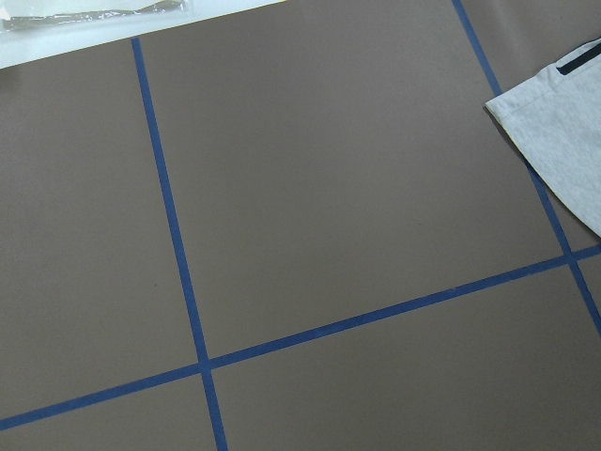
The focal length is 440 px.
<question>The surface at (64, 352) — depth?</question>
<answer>about 44.1 cm</answer>
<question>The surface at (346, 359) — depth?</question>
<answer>about 44.2 cm</answer>
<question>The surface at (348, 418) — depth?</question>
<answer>about 42.8 cm</answer>
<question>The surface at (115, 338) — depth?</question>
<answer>about 44.5 cm</answer>
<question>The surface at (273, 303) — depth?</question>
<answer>about 45.5 cm</answer>
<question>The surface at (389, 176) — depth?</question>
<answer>about 49.1 cm</answer>
